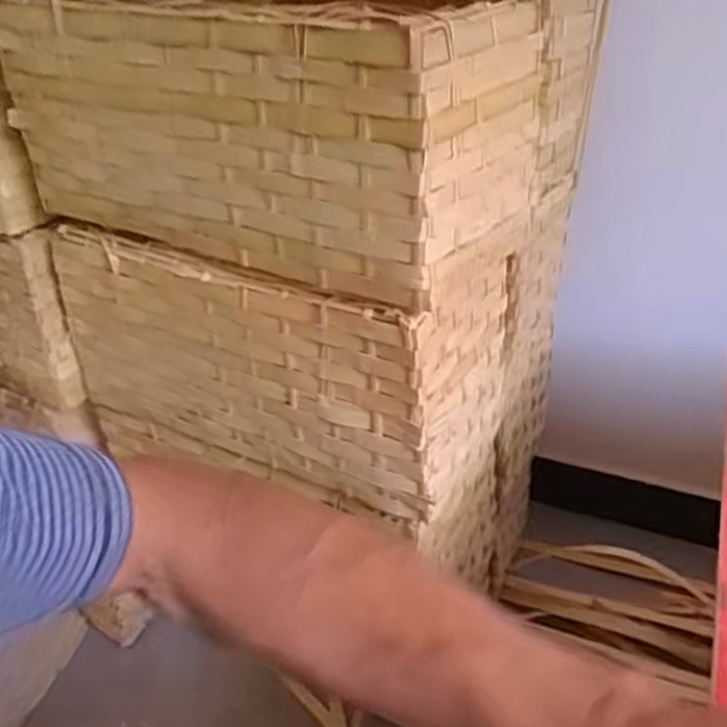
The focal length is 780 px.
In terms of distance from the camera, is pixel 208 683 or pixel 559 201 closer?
pixel 559 201

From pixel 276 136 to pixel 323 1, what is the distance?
95 millimetres

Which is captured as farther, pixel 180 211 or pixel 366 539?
pixel 180 211

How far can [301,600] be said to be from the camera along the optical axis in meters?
0.324

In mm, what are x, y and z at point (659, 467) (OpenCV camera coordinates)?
(420, 147, 1102)

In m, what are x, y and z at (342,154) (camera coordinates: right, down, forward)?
(-0.015, -0.144, 0.540)

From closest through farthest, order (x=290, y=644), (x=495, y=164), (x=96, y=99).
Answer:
(x=290, y=644)
(x=495, y=164)
(x=96, y=99)

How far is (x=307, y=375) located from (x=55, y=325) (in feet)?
1.058

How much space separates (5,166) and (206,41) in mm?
300

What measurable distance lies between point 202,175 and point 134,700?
0.744m

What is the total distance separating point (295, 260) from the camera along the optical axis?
61.2 cm

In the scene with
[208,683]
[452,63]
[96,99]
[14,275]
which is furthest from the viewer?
[208,683]

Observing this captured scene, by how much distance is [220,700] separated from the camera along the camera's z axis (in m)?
1.017

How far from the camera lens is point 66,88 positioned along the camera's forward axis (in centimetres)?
65.2

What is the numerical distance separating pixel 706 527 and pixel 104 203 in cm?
93.9

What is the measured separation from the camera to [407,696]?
0.297 metres

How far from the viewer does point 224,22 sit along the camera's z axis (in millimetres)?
552

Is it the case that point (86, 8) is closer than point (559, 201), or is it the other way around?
point (86, 8)

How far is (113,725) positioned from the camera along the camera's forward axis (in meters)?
1.006

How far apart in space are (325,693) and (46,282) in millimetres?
616

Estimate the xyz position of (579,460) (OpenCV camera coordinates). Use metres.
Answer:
(0.328, 0.148, 1.180)

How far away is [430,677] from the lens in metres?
0.290

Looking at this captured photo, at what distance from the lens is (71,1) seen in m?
0.615
